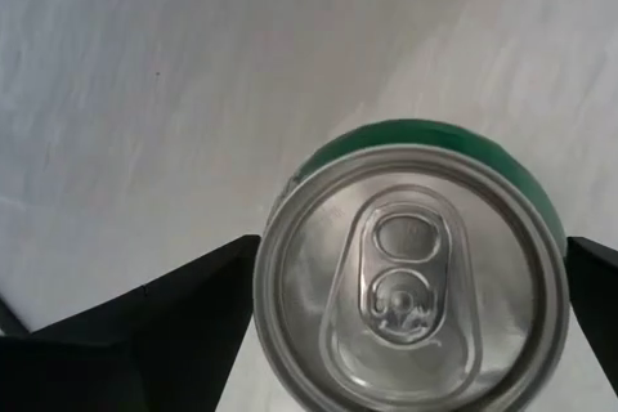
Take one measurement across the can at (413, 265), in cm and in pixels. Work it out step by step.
True size ~ 6.5 cm
Edges: (256, 265), (561, 265)
Size in pixels = 561 - 256 = 305 px
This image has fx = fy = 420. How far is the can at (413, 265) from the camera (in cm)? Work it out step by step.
Distance from the camera = focal length * true size / size in pixels = 420 * 6.5 / 305 = 9.0 cm
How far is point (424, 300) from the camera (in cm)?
9.0
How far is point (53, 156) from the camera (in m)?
0.223
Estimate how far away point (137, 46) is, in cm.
21.3
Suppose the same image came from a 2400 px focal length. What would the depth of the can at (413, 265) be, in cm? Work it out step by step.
Distance from the camera = focal length * true size / size in pixels = 2400 * 6.5 / 305 = 51.1 cm
